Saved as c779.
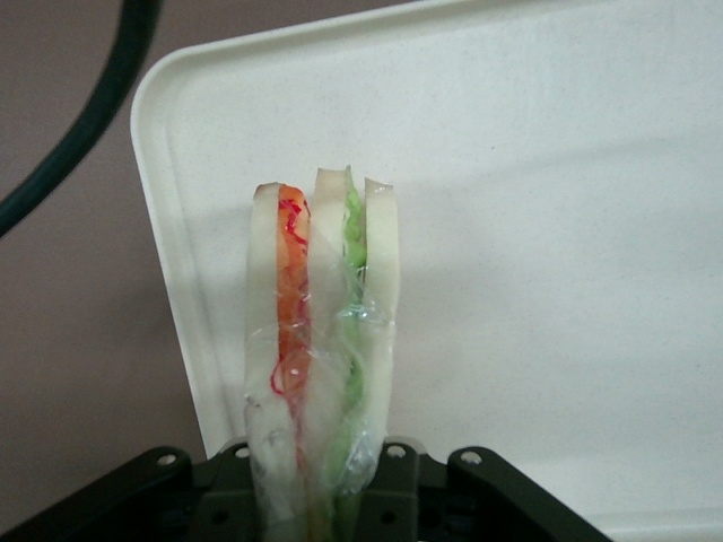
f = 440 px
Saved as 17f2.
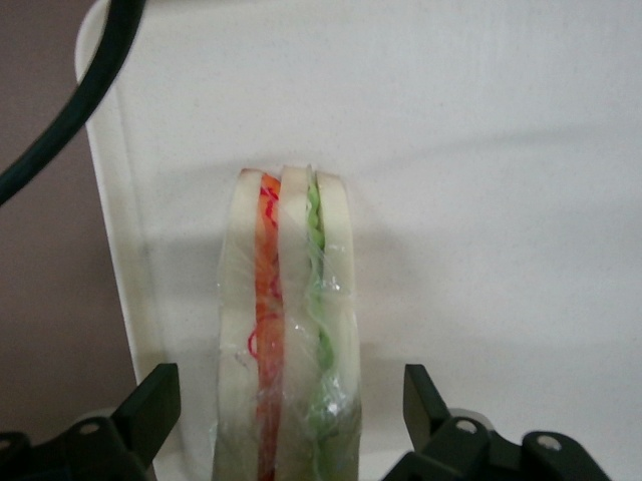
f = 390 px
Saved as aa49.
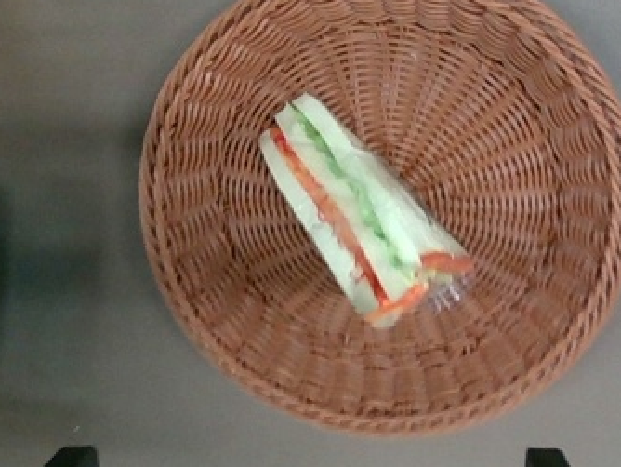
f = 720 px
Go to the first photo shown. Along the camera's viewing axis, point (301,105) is twenty centimetres out.
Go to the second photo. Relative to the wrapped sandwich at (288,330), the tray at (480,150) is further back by four centimetres.
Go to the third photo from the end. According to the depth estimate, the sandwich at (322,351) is thirteen centimetres from the camera.
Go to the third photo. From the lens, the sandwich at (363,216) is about thirty-eight centimetres away.
